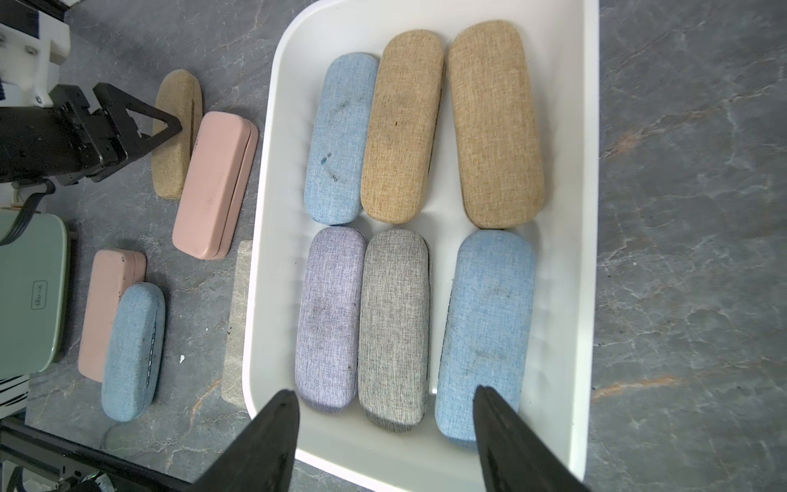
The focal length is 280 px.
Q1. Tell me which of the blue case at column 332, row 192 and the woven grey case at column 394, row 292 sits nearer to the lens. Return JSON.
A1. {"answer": "woven grey case"}

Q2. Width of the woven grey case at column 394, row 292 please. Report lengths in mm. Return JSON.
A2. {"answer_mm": 59}

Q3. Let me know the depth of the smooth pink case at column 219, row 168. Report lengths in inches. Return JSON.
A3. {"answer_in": 12.5}

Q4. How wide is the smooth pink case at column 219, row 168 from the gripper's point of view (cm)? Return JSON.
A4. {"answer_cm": 7.2}

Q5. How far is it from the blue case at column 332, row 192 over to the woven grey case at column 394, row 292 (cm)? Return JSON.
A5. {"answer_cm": 10.7}

